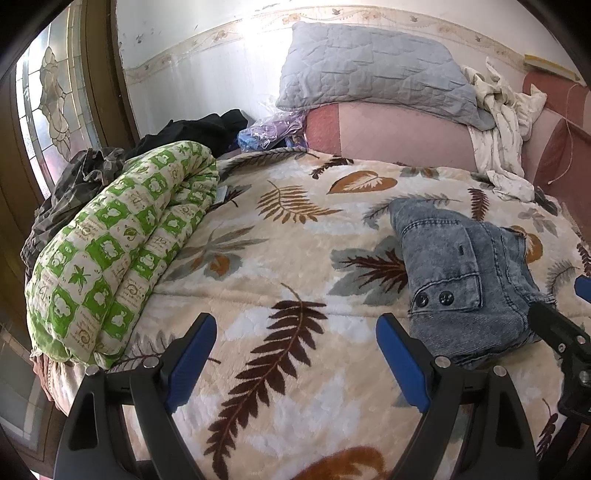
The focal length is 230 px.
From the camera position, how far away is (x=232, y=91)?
758mm

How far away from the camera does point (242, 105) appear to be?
0.793 meters

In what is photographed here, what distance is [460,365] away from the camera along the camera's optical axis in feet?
0.464

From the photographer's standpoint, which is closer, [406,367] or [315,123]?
[406,367]

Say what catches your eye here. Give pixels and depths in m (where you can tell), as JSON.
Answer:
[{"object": "window", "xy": [48, 103]}, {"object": "rolled green-and-white quilt", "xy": [110, 251], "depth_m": 0.208}]

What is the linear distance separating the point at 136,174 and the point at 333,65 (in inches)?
22.00

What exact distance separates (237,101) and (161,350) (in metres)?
0.956

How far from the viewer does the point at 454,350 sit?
13.9 cm

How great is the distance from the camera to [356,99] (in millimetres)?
523

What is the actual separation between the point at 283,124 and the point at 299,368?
0.644 metres

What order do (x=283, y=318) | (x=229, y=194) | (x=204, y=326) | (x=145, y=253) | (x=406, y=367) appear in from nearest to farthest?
(x=406, y=367), (x=204, y=326), (x=283, y=318), (x=145, y=253), (x=229, y=194)

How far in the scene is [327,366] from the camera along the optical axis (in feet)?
0.660

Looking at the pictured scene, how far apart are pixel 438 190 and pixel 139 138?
1.282 metres

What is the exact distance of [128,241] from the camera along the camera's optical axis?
23.8 cm

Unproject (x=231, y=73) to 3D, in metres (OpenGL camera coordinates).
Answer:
(-0.265, 0.759, -0.700)

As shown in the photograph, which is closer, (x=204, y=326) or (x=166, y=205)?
(x=204, y=326)

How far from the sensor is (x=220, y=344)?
0.734 feet

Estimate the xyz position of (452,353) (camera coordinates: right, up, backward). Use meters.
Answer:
(0.129, -0.081, -0.139)
